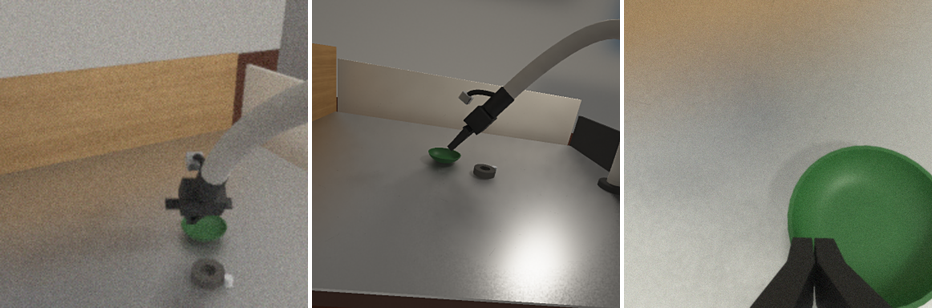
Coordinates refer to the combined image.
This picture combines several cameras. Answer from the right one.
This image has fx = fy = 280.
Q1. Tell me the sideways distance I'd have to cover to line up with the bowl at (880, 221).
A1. right: 2.0 inches

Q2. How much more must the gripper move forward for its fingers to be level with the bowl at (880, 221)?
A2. 2.4 inches

